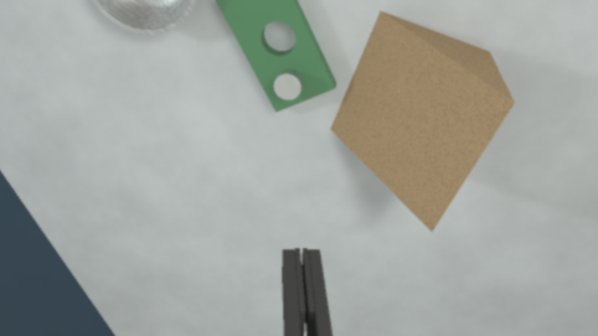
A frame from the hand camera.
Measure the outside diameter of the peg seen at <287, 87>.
about 2 cm
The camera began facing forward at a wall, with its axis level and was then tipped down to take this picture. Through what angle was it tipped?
about 58°
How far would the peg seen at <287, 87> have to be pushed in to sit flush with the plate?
about 1 cm
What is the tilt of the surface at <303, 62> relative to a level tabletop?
about 0°
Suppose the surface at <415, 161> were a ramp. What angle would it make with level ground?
about 47°
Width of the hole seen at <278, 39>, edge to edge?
about 2 cm
